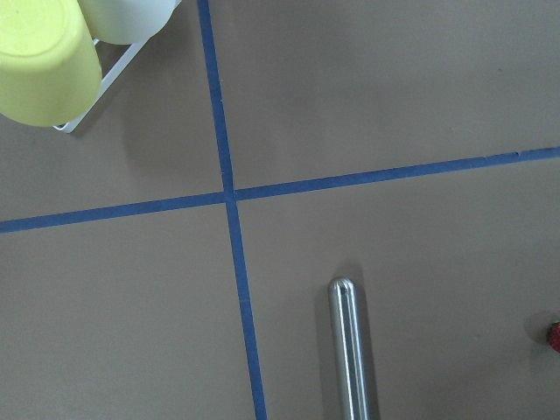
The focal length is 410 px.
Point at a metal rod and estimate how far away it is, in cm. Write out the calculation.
Pixel: (345, 319)
Edges: (335, 350), (361, 347)
Apparent size = √((361 - 335)² + (350 - 347)²) = 26 px
Real size ≈ 2.3 cm
Depth = focal length × real size / apparent size = 410 × 2.3 / 26 = 36.3 cm
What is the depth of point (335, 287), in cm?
35.2
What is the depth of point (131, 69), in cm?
34.8
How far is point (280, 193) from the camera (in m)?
0.359
